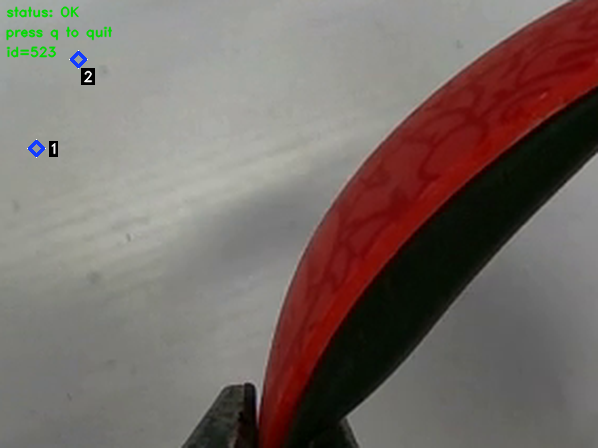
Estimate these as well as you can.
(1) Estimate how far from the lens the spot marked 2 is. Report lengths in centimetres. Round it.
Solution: 22 cm
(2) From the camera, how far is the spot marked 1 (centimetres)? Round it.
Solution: 22 cm
